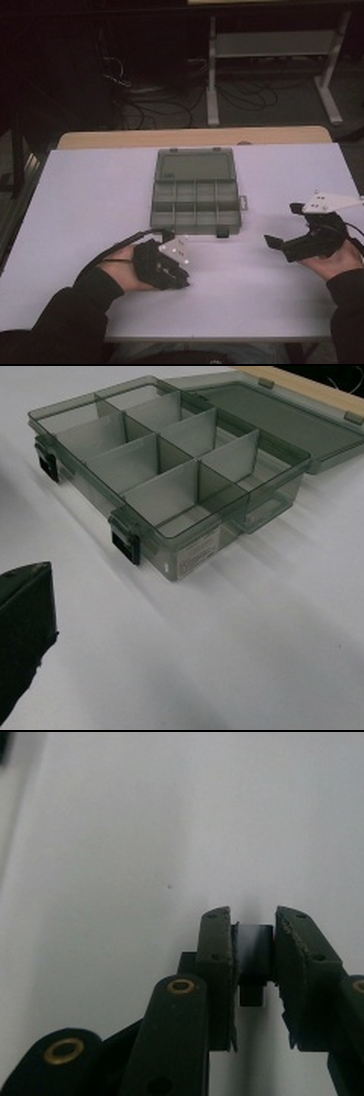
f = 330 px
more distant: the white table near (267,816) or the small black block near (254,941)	The white table
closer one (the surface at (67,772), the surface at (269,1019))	The surface at (269,1019)
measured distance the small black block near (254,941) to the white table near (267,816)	6 cm
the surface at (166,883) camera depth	13 cm
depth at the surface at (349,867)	13 cm
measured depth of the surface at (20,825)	14 cm
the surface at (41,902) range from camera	14 cm
